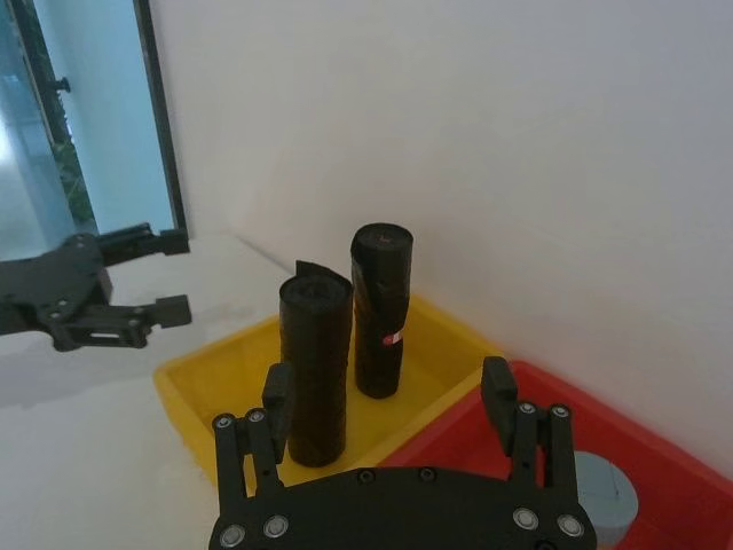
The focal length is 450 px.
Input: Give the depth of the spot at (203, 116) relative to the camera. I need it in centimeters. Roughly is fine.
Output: 65 centimeters
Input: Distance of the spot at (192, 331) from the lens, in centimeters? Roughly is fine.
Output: 49 centimeters
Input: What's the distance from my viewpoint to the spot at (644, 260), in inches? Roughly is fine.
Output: 12 inches
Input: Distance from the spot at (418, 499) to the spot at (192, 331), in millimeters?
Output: 438 millimeters
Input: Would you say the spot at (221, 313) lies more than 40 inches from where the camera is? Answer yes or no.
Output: no
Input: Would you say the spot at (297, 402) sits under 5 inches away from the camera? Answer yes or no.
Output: no
